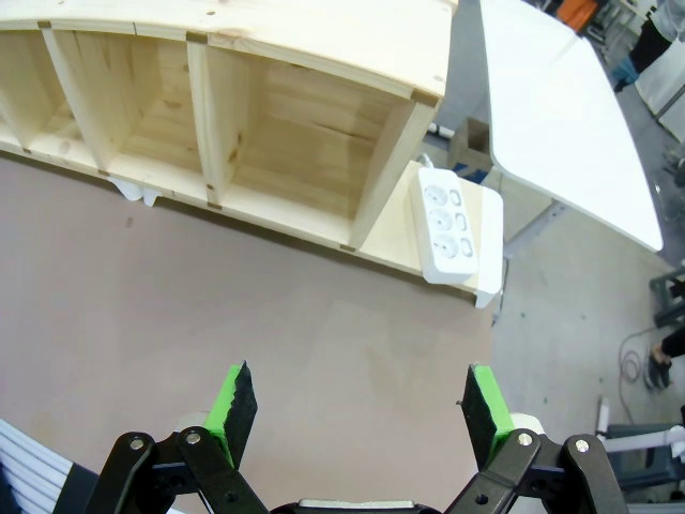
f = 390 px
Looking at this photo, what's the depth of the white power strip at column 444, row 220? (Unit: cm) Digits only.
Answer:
53.9
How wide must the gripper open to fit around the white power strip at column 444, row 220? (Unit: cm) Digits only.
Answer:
7.9
